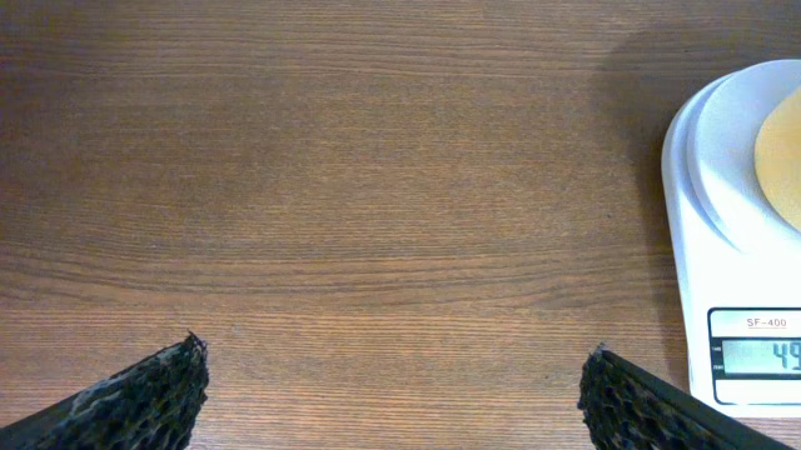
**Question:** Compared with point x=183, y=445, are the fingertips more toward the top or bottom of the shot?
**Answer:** The fingertips are nearer the top of the shot than point x=183, y=445.

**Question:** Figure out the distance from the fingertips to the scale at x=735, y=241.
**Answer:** Close to 250mm.

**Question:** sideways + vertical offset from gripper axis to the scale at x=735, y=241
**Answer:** Go 201mm to the right and 43mm down.

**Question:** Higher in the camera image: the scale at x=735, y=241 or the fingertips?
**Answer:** The scale at x=735, y=241 is higher in the camera image.

